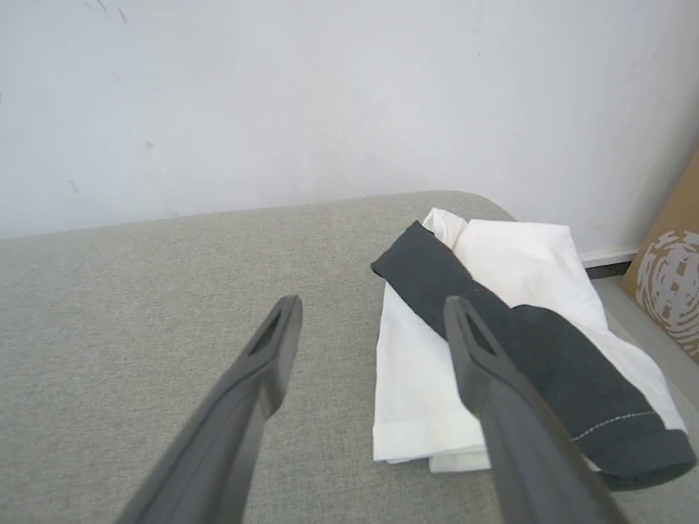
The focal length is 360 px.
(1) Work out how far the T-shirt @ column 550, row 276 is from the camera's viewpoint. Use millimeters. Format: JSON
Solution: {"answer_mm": 234}
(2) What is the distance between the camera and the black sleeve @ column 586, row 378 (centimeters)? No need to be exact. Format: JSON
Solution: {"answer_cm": 16}
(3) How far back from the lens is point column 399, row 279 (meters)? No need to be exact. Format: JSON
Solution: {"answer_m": 0.21}
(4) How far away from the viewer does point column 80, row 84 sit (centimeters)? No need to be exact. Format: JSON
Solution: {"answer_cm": 45}
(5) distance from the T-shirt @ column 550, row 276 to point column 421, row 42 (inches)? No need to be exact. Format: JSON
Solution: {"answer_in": 15}
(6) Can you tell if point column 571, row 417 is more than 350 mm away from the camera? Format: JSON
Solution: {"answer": false}
